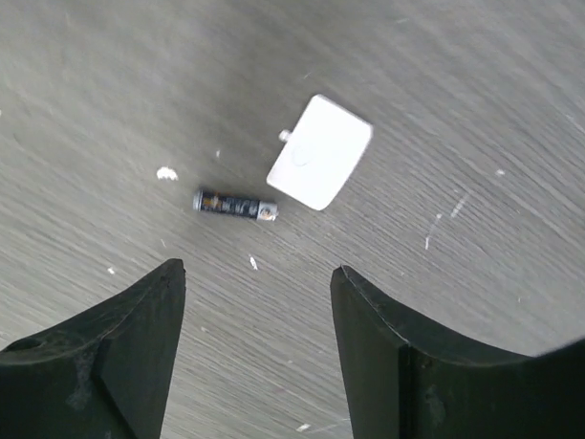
Can you tell me whether the surface at (384,391) or the surface at (135,278) is closer to the camera?

Between the surface at (384,391) and the surface at (135,278), the one more in the foreground is the surface at (384,391).

Which object has the greater depth, the surface at (155,347) or the small white lid at (318,151)?

Measured from the camera, the farther of the surface at (155,347) and the small white lid at (318,151) is the small white lid at (318,151).

How far is the surface at (384,391) to the surface at (135,278)?

In the real scene, the surface at (384,391) and the surface at (135,278) are separated by 17.3 cm, point to point.

Find the depth of the surface at (366,215).

The camera sees the surface at (366,215) at a depth of 22.2 cm.

